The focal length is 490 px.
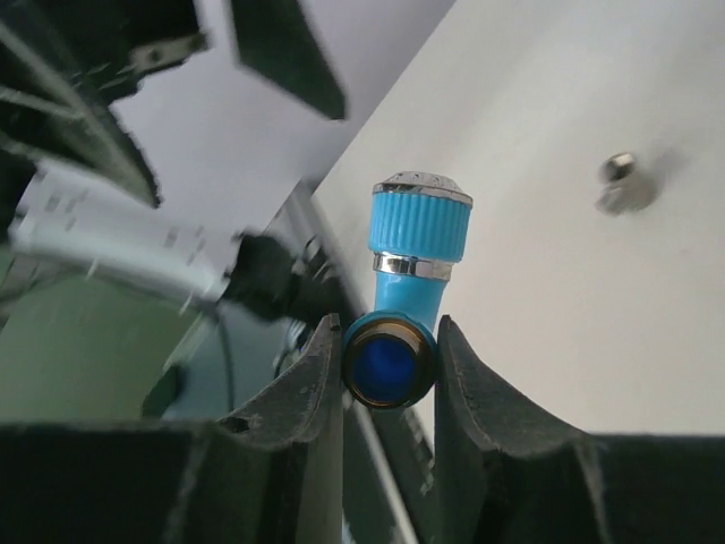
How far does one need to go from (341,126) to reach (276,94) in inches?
4.63

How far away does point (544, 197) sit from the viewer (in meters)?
0.438

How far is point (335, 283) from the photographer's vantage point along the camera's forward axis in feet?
2.081

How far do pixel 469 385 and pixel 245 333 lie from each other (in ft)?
2.459

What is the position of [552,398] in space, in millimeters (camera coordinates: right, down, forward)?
(144, 96, 360)

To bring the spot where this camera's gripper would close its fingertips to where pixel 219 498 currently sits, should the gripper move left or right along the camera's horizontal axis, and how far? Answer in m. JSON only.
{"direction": "left", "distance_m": 0.022}

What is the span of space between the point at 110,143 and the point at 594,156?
0.382m

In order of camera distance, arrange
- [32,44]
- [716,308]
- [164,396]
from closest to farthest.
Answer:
1. [32,44]
2. [716,308]
3. [164,396]

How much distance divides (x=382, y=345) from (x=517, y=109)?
46.5 cm

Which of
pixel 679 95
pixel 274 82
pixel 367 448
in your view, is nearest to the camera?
pixel 274 82

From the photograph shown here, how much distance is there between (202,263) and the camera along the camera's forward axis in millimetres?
520

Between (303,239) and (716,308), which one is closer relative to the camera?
(716,308)

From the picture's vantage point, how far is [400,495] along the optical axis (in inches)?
17.20

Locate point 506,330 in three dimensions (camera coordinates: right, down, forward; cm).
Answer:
(12.6, 5.1, 41.6)

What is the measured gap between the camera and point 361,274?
61.9 centimetres

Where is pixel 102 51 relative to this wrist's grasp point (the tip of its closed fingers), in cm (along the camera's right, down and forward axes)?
(-11.7, -10.8, 6.0)

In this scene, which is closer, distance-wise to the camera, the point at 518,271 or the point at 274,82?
the point at 274,82

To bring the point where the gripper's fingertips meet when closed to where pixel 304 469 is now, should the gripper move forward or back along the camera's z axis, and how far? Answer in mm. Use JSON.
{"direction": "back", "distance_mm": 89}

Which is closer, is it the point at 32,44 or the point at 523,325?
the point at 32,44

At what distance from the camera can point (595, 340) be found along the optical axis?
0.351 metres

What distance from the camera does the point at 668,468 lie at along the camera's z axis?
0.101 ft

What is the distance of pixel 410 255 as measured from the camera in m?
0.169

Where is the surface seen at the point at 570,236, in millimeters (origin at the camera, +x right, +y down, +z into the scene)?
(177, -30, 401)

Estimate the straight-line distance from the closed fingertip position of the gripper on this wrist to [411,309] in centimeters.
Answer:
2.2

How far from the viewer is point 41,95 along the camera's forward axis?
17.4cm

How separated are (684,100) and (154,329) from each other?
95.8 cm

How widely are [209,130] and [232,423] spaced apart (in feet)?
2.523
